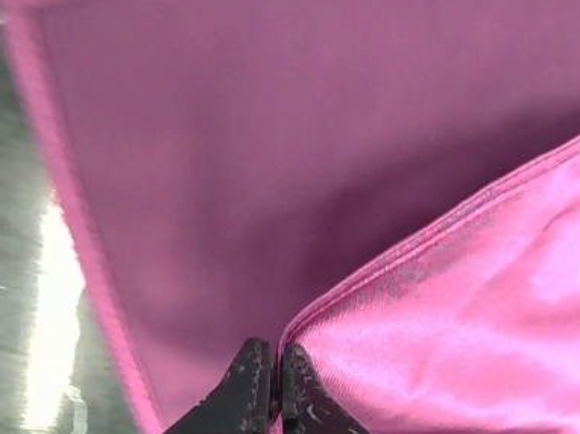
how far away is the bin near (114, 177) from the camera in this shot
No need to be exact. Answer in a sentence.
This photo doesn't show any bin.
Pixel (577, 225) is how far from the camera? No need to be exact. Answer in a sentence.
The z-distance from the camera to pixel (577, 225) is 186 millimetres.
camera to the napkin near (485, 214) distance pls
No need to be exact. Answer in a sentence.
The distance from the camera to the napkin near (485, 214) is 177 millimetres.
